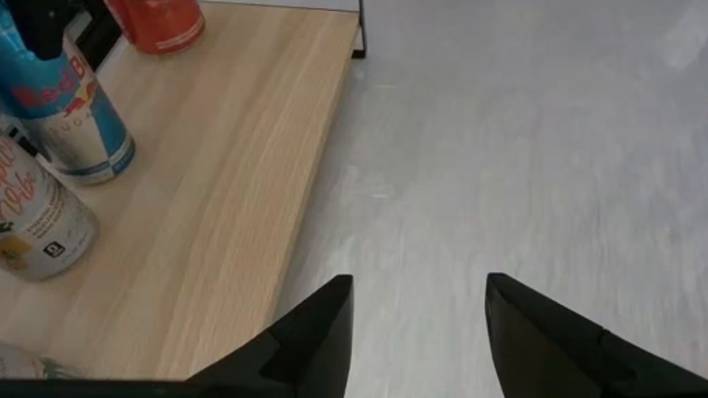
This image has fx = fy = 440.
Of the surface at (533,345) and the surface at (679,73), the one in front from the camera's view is the surface at (533,345).
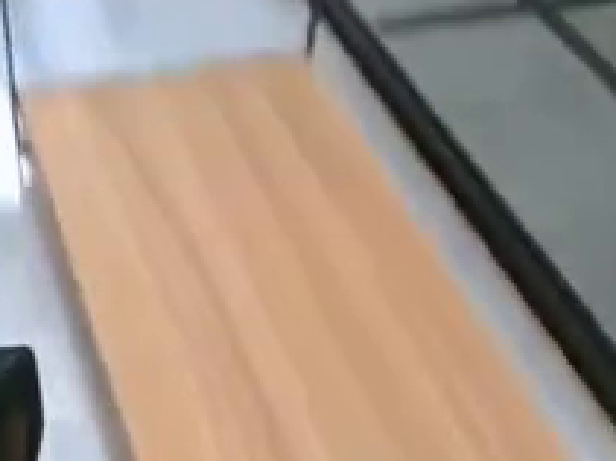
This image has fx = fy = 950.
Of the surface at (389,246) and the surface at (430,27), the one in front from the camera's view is the surface at (389,246).
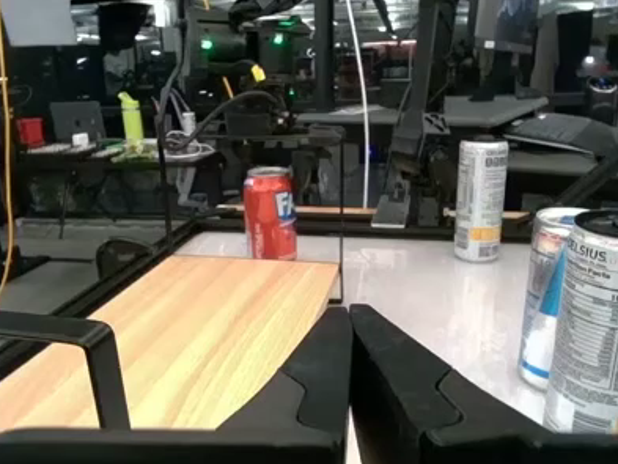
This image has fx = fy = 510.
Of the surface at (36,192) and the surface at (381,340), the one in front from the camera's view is the surface at (381,340).
